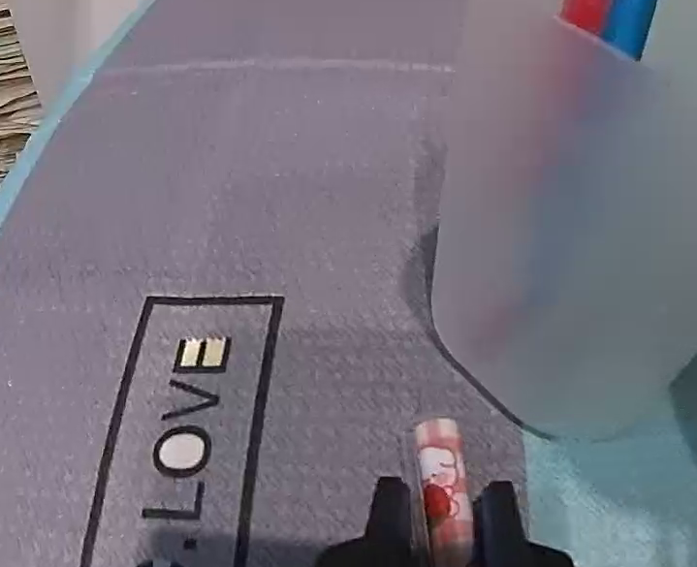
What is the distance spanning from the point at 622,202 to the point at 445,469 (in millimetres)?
71

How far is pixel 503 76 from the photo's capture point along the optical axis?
0.277ft

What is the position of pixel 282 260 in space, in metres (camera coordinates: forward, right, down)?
(0.167, -0.019, -0.007)

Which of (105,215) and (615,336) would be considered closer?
(615,336)

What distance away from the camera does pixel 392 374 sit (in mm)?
144

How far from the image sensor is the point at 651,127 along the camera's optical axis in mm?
66

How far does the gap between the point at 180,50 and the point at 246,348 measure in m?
0.160

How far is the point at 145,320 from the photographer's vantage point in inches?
6.14

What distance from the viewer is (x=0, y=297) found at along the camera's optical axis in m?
0.164

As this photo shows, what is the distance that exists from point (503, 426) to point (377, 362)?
0.035 metres

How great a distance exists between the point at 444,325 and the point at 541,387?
0.031 meters

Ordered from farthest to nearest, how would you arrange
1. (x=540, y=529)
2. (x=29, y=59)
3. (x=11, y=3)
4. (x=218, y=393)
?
(x=29, y=59) > (x=11, y=3) > (x=218, y=393) > (x=540, y=529)

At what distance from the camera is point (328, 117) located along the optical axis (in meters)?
0.207

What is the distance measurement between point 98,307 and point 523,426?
4.69 inches

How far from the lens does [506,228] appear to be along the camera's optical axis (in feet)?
0.330

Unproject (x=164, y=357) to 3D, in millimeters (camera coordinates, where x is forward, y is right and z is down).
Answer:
(149, -48, 18)

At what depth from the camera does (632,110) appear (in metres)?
0.067

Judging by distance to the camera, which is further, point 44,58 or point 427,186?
point 44,58

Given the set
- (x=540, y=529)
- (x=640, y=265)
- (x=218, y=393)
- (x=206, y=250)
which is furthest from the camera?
(x=206, y=250)

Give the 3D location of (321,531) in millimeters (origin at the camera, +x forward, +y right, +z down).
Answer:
(120, -7, 53)

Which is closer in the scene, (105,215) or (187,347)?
(187,347)

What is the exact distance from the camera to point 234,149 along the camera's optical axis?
7.79 inches

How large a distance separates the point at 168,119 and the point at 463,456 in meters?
0.160
